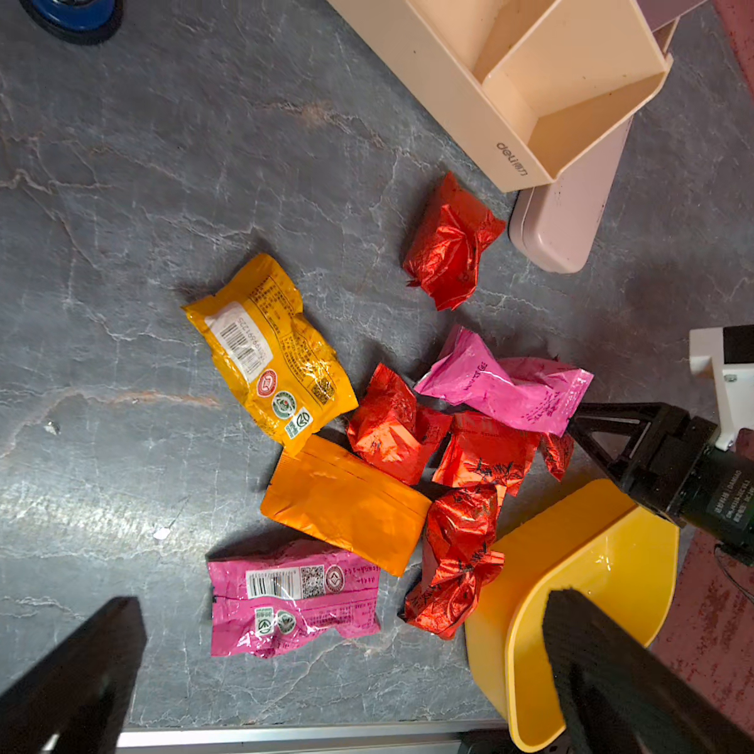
Robot gripper question: is the yellow barcode packet at pixel (276, 362) more than 300 millimeters from the fingertips in a straight line? Reply YES or NO. -> NO
Measured directly from the gripper's fingertips, is the pink printed packet at pixel (288, 595) more than 100 millimeters away? Reply YES or NO. -> YES
